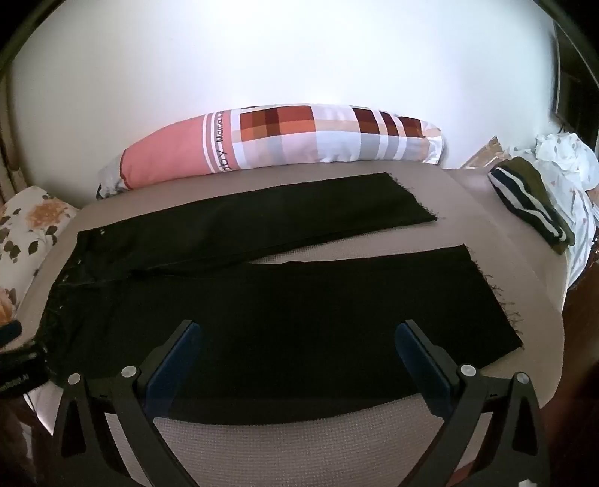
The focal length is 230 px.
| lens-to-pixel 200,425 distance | 6.1 in. |
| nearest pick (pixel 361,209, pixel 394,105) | Pixel 361,209. |
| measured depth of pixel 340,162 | 21.6 in. |
